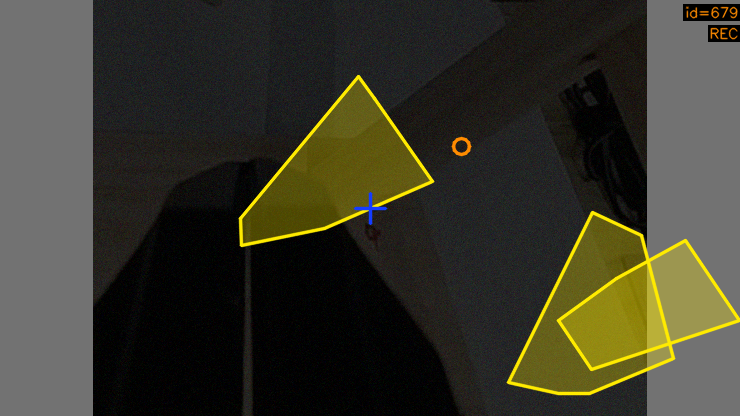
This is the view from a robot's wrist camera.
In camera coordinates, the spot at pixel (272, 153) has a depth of 0.209 m.
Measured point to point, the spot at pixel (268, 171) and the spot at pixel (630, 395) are 0.373 m apart.
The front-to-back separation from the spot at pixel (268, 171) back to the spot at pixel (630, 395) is 0.316 m.
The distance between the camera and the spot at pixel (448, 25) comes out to 0.393 m.
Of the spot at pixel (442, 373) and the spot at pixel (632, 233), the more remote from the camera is the spot at pixel (632, 233).
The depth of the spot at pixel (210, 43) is 0.236 m.
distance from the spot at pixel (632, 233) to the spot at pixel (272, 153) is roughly 0.385 m
